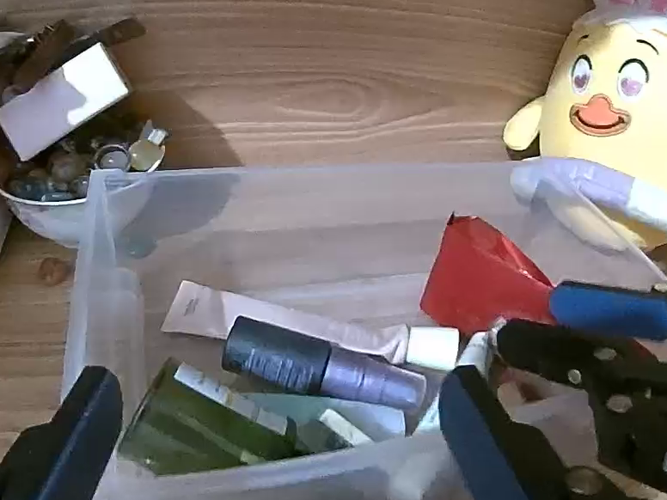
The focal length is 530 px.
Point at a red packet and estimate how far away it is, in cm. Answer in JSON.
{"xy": [480, 281], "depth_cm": 23.8}
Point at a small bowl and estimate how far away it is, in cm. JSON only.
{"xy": [50, 219], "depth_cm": 27.0}
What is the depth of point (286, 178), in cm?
25.7
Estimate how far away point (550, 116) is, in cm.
35.5
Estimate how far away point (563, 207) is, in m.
0.28
